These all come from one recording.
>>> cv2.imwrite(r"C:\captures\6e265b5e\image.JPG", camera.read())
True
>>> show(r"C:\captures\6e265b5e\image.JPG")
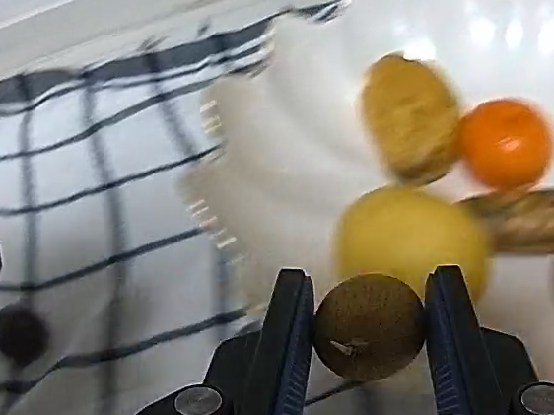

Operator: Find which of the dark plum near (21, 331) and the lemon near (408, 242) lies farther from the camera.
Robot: My answer is the dark plum.
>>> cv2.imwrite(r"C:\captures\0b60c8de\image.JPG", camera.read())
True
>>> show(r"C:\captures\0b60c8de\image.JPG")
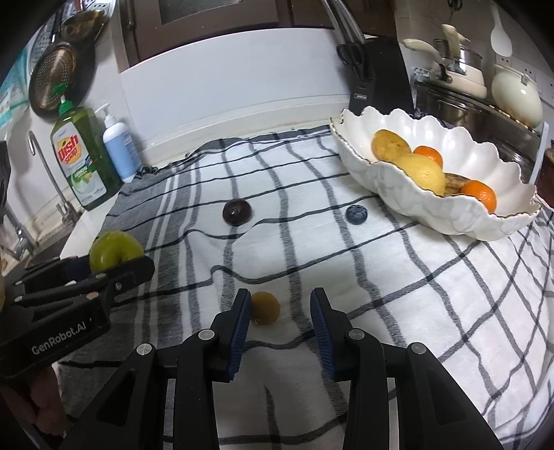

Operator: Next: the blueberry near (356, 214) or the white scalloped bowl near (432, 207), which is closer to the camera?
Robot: Looks like the white scalloped bowl.
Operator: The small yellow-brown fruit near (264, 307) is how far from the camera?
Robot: About 13.2 centimeters.
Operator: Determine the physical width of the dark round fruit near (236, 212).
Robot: Just about 3.1 centimeters.
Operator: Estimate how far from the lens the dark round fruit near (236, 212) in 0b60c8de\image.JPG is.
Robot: I'd estimate 20.5 centimeters.
